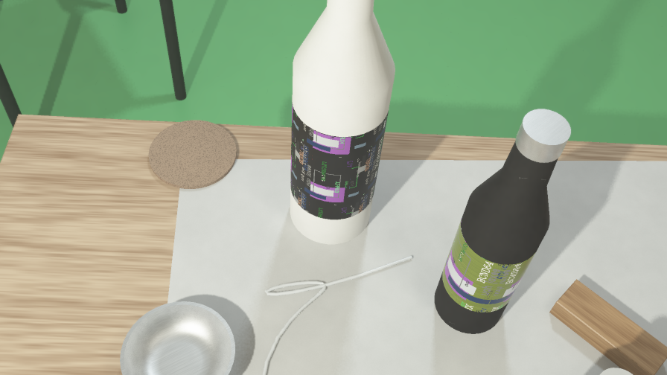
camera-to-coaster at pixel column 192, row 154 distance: 70.2 centimetres
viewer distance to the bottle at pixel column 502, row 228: 49.2 centimetres
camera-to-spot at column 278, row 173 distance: 69.9 centimetres
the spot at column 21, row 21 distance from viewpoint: 194.1 centimetres
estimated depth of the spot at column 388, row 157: 72.1 centimetres
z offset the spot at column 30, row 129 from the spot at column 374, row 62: 21.7 centimetres
